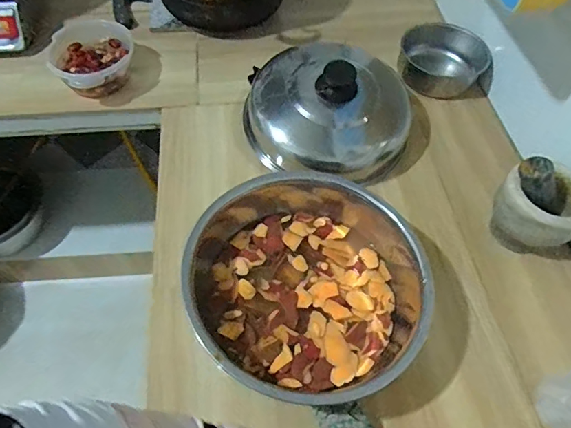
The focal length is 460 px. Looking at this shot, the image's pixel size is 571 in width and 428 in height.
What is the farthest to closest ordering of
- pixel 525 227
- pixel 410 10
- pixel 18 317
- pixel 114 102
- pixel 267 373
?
pixel 18 317 → pixel 410 10 → pixel 114 102 → pixel 525 227 → pixel 267 373

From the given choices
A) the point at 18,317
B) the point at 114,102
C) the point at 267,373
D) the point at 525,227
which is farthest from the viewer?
the point at 18,317

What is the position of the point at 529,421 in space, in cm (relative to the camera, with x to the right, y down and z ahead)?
(27.5, 23.4, 56.5)

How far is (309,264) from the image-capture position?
1.999ft

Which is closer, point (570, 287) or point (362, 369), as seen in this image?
point (362, 369)

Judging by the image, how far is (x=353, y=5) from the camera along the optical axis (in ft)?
3.635

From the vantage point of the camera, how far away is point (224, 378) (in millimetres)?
556

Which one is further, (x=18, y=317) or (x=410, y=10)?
(x=18, y=317)

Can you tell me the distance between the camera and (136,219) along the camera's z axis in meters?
1.332

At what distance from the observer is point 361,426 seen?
0.502m

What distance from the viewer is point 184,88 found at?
80.2 cm

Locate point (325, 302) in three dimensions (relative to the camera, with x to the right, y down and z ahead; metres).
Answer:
(0.048, 0.109, 0.585)

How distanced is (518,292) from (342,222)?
0.253 meters

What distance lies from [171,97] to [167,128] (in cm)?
8.1

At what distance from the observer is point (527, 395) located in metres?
0.583

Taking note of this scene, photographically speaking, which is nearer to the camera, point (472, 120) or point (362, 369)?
point (362, 369)

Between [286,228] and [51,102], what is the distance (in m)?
0.496

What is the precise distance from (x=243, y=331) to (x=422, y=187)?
0.360 metres

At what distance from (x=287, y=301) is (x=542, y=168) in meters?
0.346

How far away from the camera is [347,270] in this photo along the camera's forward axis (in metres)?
0.610

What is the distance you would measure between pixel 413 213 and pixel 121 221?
91.3 cm

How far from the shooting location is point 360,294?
59.4 centimetres

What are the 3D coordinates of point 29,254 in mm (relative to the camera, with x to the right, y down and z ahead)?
(-691, 110, 1188)
